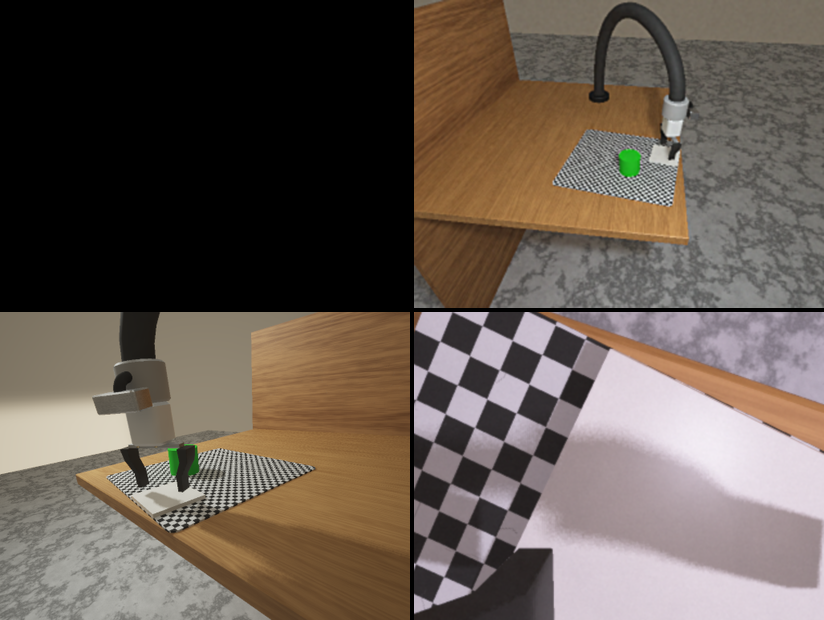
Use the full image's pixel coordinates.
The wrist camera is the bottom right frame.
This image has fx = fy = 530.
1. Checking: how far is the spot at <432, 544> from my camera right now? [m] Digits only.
0.155
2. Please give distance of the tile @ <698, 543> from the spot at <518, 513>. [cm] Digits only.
5.0
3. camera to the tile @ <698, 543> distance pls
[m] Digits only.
0.139
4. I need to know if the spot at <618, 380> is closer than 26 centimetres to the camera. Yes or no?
Yes.
